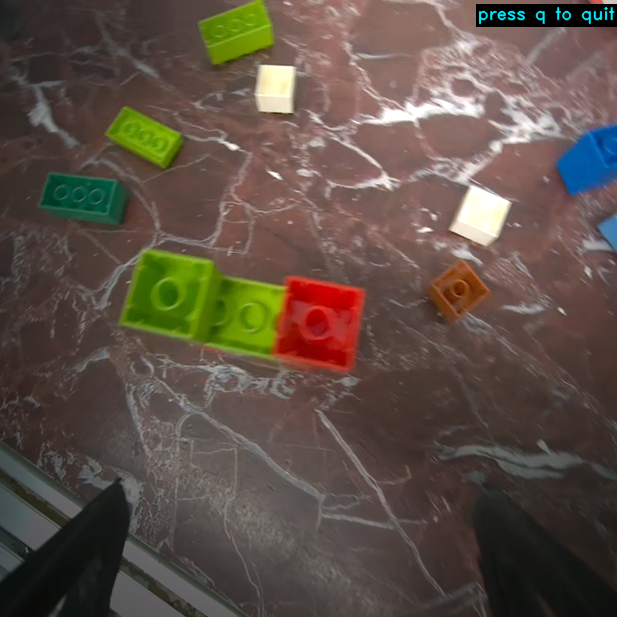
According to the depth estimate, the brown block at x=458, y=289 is 11 inches from the camera.
